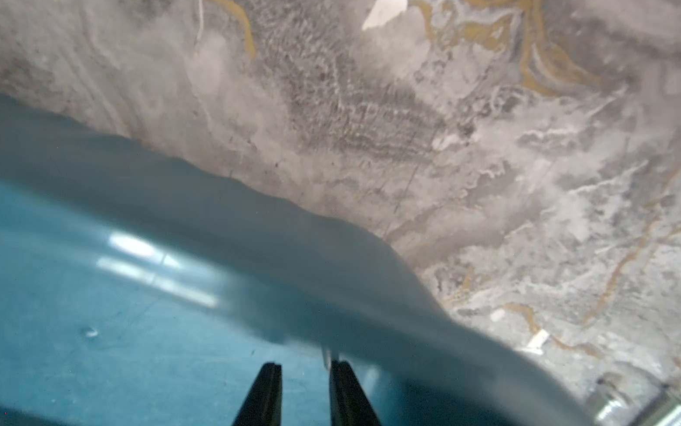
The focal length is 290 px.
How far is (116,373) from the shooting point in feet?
0.343

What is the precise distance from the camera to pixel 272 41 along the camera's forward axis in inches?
3.13

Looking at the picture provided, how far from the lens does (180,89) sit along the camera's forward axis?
0.081 meters

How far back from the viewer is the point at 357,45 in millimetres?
82

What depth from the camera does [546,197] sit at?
100mm

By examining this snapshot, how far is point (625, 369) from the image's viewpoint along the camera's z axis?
4.89 inches

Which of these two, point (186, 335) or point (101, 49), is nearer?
point (101, 49)

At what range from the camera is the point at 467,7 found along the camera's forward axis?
8.2 cm

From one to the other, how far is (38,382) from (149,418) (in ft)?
0.145

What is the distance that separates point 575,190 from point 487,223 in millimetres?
28

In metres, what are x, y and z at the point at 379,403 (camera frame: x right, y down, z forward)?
(0.015, 0.069, 0.116)

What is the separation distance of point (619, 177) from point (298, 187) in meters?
0.100

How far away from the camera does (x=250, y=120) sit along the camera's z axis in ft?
0.279

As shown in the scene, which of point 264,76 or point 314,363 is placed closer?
point 264,76

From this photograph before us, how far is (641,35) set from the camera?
88 millimetres

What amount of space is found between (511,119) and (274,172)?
7.2 centimetres

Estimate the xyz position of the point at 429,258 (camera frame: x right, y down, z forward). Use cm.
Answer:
(3.0, 1.5, 10.3)

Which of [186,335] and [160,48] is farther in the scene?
[186,335]

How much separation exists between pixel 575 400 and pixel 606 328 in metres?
0.032

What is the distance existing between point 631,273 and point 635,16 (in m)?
0.075

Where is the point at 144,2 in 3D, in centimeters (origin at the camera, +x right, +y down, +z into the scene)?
(-5.3, -5.3, 7.4)
